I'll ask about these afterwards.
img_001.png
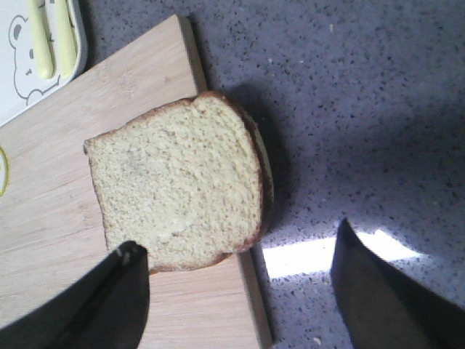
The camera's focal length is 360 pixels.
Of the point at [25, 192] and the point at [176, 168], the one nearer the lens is the point at [176, 168].
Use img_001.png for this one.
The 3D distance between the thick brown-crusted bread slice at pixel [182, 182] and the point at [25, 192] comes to 21 cm.
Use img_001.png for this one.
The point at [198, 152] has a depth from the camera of 23 cm.
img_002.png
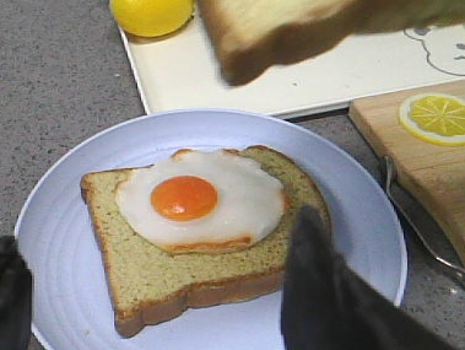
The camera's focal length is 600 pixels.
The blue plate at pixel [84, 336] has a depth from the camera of 32 cm.
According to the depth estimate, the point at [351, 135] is 46 cm from the camera.
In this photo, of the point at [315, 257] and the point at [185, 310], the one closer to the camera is the point at [315, 257].
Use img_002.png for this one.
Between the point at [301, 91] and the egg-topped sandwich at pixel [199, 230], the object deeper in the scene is the point at [301, 91].
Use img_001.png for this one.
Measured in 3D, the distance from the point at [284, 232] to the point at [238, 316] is 6 cm.
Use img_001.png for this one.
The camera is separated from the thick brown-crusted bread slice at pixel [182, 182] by 24 cm.
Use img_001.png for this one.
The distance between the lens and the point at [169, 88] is 26 cm.
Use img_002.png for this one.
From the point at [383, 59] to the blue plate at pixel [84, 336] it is 35 cm.
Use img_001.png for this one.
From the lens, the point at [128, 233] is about 26 cm away.
